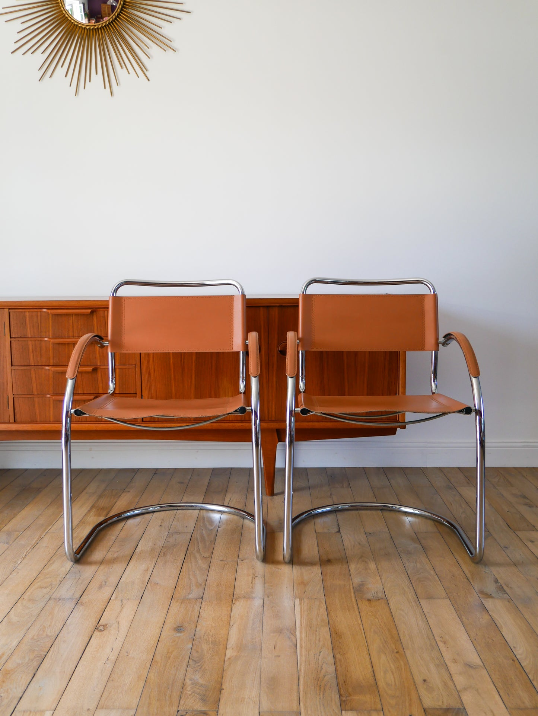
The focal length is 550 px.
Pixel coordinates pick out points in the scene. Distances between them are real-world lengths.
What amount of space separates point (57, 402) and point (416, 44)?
211 centimetres

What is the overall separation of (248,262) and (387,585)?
1500 millimetres

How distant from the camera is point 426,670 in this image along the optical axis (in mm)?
1143

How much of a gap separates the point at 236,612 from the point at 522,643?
66 cm

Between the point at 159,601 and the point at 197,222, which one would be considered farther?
the point at 197,222

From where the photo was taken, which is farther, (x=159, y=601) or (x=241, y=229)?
(x=241, y=229)

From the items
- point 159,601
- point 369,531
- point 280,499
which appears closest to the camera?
point 159,601

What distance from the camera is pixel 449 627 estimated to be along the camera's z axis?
129 centimetres

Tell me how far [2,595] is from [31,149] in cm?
188

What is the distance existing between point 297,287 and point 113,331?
37.1 inches

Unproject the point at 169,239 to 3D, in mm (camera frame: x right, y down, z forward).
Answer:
(-448, -531, 2473)

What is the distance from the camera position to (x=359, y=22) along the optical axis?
2.35 meters

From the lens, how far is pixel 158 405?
174 centimetres

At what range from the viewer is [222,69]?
2385 millimetres

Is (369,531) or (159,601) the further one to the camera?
(369,531)

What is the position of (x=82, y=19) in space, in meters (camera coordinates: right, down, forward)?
(-0.81, -1.47, 2.39)

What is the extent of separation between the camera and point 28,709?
104 cm

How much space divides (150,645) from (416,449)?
1.64 metres

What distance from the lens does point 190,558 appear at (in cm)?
165

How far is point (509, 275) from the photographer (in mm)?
2467

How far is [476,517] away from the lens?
1.58m

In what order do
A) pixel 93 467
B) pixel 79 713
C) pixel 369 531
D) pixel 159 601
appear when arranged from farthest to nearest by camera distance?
1. pixel 93 467
2. pixel 369 531
3. pixel 159 601
4. pixel 79 713

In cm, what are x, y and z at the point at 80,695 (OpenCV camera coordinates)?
(-37, 66, 108)
